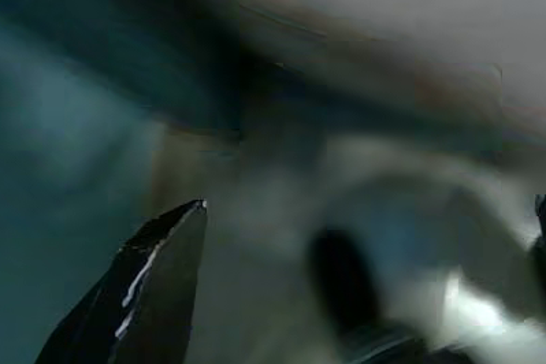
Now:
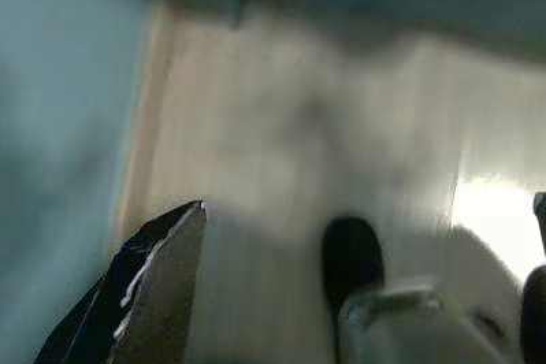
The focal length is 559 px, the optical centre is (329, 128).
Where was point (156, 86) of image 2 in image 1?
hidden
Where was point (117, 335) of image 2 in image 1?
on the gripper
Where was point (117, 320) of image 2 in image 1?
on the gripper
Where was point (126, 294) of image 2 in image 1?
on the gripper
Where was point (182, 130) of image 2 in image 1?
hidden
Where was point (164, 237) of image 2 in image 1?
on the gripper
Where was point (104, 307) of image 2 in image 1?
on the gripper
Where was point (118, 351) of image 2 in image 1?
on the gripper
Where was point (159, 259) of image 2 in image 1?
on the gripper
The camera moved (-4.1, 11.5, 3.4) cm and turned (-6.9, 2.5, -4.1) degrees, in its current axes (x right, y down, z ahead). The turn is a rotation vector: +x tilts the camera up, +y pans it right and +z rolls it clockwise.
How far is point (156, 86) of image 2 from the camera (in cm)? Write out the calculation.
In image 1: hidden, so can't triangulate
Depth by eye ≈ 61.7 cm
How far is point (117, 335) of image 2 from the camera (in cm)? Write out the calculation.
In image 1: it moves with the camera, so can't triangulate
Depth by eye ≈ 7.3 cm
